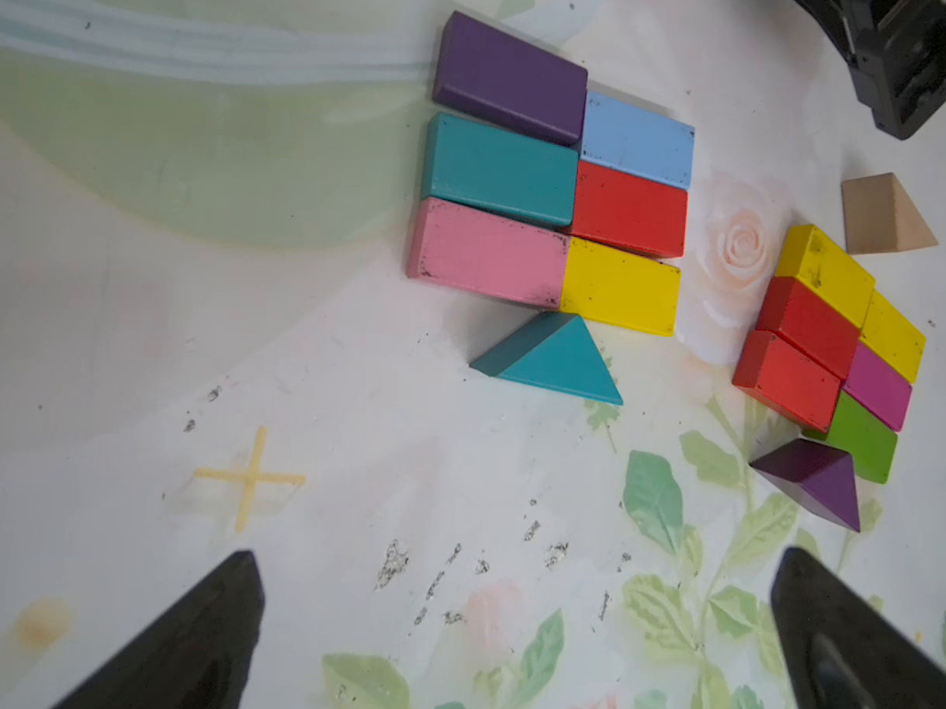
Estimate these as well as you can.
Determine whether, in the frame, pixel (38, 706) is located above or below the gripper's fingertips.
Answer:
Pixel (38, 706) appears below the gripper's fingertips in the frame.
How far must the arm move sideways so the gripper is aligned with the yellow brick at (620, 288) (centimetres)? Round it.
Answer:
Best guess: 4 cm right.
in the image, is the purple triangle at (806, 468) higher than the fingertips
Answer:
Yep.
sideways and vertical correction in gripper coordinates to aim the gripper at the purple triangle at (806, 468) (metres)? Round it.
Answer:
You'd move 0.14 m right and 0.10 m down.
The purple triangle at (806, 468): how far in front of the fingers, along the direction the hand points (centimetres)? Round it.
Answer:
13 cm or so.
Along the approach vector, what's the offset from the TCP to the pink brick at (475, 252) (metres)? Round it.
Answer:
About 0.12 m, forward only.
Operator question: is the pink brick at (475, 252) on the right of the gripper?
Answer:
nope
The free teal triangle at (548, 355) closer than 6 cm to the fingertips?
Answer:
nope
